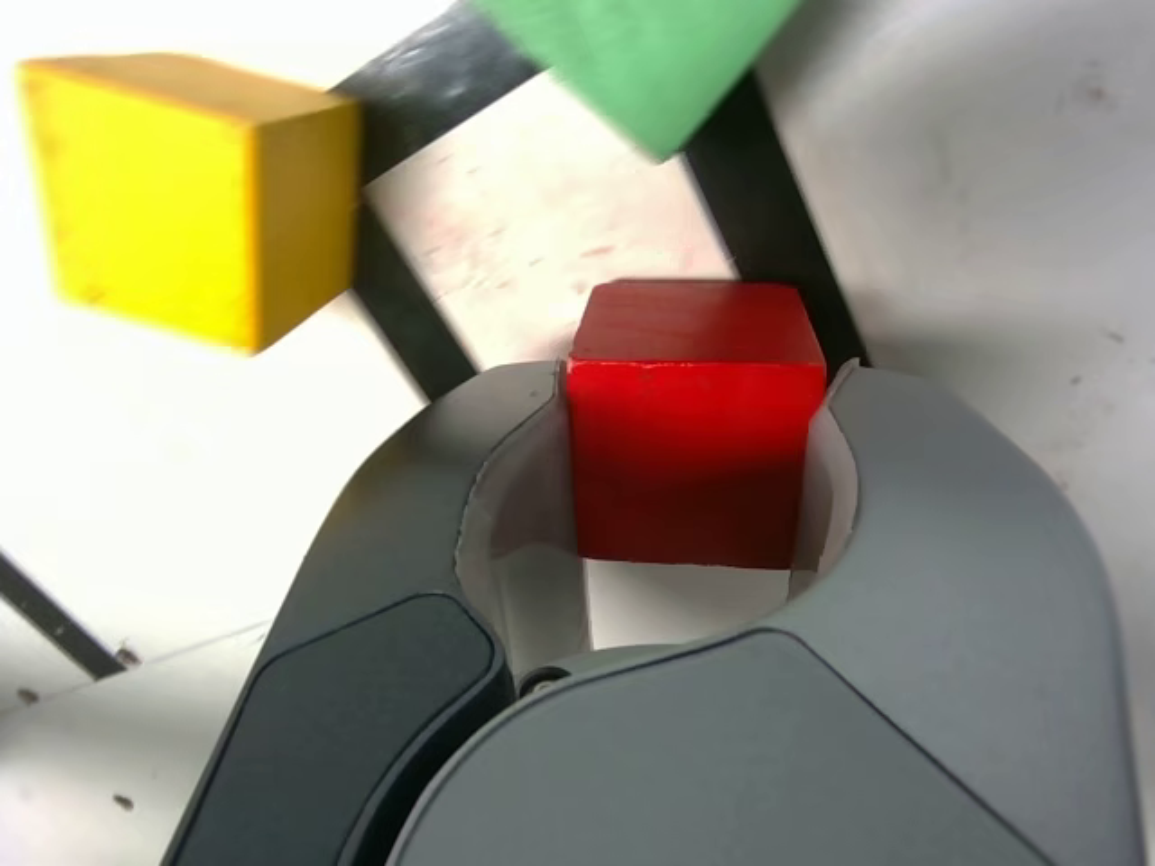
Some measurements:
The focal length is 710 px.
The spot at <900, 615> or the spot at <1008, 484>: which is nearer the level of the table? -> the spot at <1008, 484>
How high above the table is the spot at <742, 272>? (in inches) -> 0.0 inches
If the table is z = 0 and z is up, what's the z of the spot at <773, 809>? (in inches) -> 4.5 inches
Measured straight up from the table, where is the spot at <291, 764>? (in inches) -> 4.4 inches
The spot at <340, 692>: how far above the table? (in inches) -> 4.1 inches
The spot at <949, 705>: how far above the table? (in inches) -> 4.1 inches
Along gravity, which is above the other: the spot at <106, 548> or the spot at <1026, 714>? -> the spot at <1026, 714>
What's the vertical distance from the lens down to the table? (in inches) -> 5.7 inches
